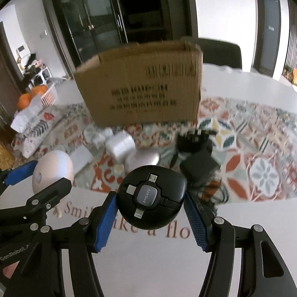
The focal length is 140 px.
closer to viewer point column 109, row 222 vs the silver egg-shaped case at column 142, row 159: point column 109, row 222
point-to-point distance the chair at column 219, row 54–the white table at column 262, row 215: 789mm
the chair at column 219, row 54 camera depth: 576mm
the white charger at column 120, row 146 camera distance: 228mm
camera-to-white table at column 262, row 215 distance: 151mm
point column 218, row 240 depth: 55mm
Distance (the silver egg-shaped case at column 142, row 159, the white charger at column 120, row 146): 43mm
